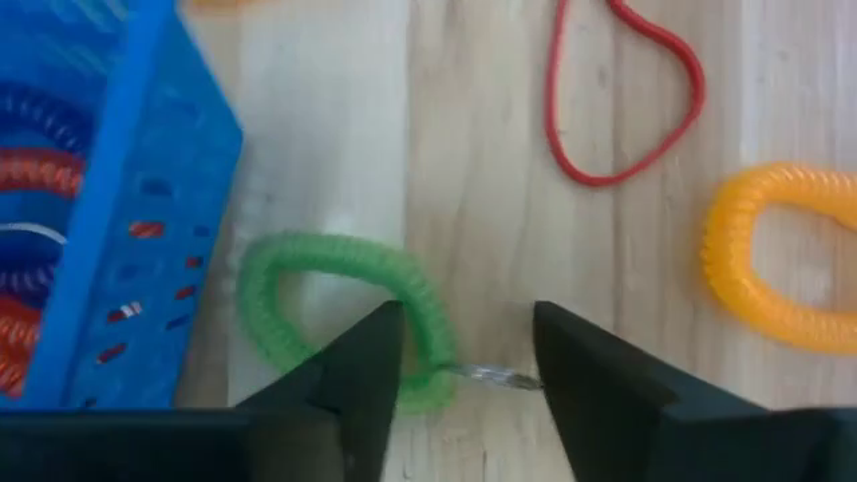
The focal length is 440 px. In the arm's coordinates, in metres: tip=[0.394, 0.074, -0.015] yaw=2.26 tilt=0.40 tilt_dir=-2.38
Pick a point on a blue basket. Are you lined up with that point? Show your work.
Blue basket: pixel (93, 201)
Where the gripper would land: (471, 320)
Offset right in the image ≈ -0.053 m
Offset up in the image ≈ 0.023 m
Image right, in the arm's axes = (cos(yaw), sin(yaw)) = (cos(2.26), sin(2.26)) = (-0.636, 0.772)
Image up, in the arm's axes = (-sin(yaw), cos(yaw)) = (-0.772, -0.636)
Move = offset right × image right + offset up × image up = -0.053 × (-0.636, 0.772) + 0.023 × (-0.772, -0.636) = (0.016, -0.056) m
Goal = tip + move = (0.394, 0.074) + (0.016, -0.056) = (0.410, 0.018) m
Length of the move = √(0.016² + (-0.056)²) = 0.058 m
Lined up (within 0.02 m)? 0.058 ≥ 0.02, so no
